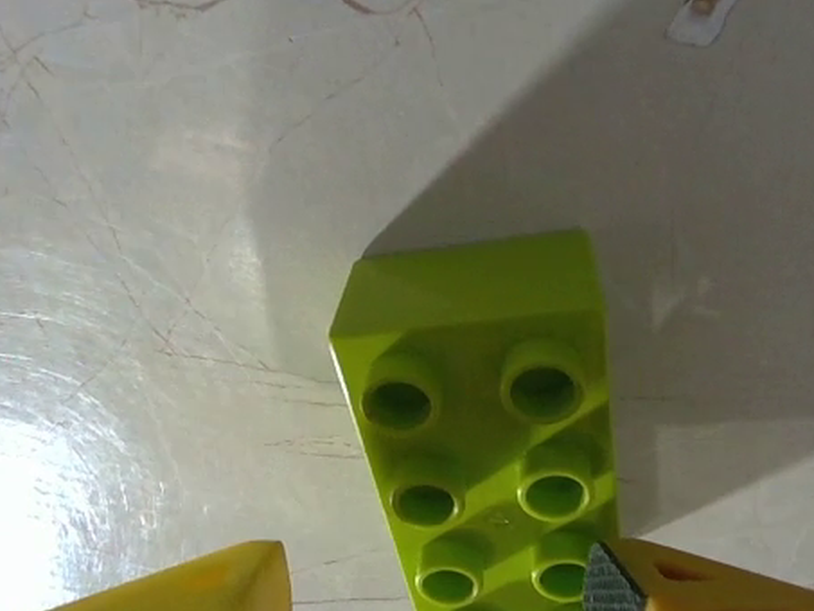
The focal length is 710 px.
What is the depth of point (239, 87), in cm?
8.5
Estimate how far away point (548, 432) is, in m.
0.085
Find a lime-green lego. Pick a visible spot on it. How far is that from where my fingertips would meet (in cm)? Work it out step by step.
Where the fingertips would meet: at (439, 577), depth: about 9.3 cm
Lime-green lego: at (466, 345), depth: about 8.0 cm
Ahead = object depth - fingertip depth = 8.0 - 9.3 = -1.3 cm
Right of the fingertips: about 0.3 cm
Down from the fingertips: about -3.1 cm
Distance = sqrt(ahead^2 + right^2 + down^2) = sqrt((-1.3)^2 + 0.3^2 + (-3.1)^2) = 3.4 cm
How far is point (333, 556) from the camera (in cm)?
13.0
